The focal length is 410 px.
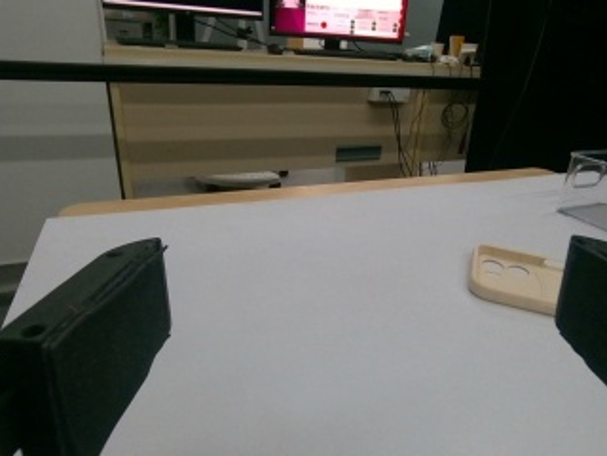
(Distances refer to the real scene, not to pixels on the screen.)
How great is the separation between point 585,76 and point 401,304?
4.567ft

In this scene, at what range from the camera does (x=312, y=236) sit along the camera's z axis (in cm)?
40.2

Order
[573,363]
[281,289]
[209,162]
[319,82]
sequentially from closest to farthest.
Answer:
[573,363]
[281,289]
[319,82]
[209,162]

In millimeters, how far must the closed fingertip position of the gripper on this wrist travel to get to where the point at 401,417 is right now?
137

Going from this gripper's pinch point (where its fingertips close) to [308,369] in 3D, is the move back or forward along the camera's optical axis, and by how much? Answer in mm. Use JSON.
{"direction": "forward", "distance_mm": 126}

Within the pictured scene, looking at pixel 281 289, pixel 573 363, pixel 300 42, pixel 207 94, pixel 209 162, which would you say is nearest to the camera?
pixel 573 363

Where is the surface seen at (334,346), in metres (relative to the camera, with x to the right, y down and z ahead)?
(0.020, 0.074, 0.258)

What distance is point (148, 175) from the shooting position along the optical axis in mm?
1460

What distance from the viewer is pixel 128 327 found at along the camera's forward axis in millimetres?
75

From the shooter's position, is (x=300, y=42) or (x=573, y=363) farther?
(x=300, y=42)

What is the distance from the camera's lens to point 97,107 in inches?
50.77

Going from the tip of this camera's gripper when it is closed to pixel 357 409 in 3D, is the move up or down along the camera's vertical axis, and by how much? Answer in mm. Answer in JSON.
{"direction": "down", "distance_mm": 87}

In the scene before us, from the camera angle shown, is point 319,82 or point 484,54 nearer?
point 319,82

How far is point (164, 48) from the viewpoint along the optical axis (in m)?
1.316

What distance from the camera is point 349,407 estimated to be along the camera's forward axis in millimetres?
215

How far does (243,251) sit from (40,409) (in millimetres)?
312

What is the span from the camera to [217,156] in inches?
59.68

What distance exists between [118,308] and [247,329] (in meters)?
0.205

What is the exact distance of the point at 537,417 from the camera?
21.1cm

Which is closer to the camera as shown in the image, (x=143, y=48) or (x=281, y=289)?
(x=281, y=289)

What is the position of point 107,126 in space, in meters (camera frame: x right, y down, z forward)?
(-0.621, -0.322, 1.321)

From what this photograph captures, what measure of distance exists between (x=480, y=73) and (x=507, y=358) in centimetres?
151.9

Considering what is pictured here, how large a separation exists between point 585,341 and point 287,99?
4.976 feet

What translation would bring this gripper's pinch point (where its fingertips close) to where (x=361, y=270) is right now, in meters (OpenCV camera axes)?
(0.035, 0.029, 0.233)

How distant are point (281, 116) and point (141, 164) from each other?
0.525 meters

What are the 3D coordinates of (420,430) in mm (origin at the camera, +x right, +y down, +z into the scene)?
(58, 101, 203)

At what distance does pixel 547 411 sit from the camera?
8.45 inches
